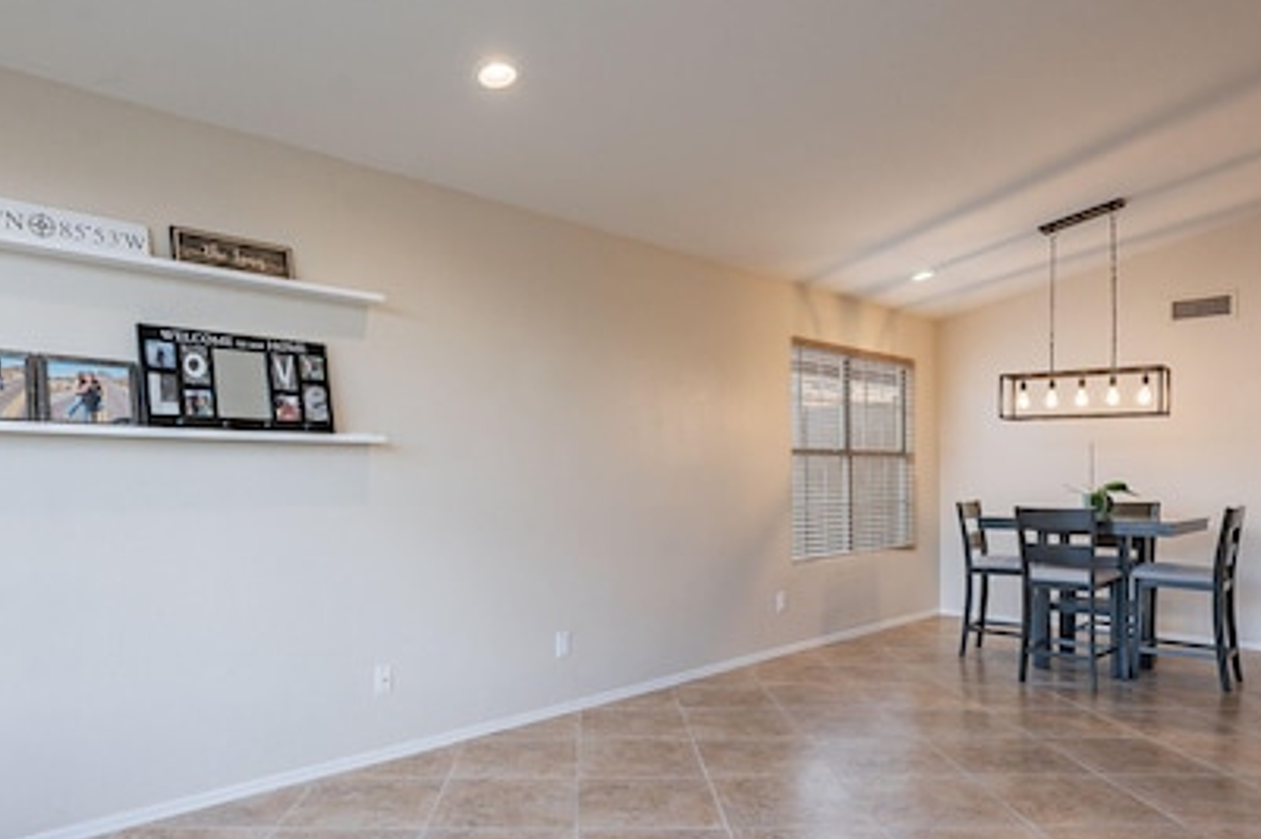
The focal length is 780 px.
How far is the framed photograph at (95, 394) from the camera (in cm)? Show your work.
Edge pixels: (39, 391), (138, 396)
Actual span ≈ 32.9 cm
Span in the image = √((138 − 39)² + (396 − 391)²) = 99 px
Depth = focal length × actual span ÷ span in the image = 780 × 32.9 ÷ 99 = 259.2 cm
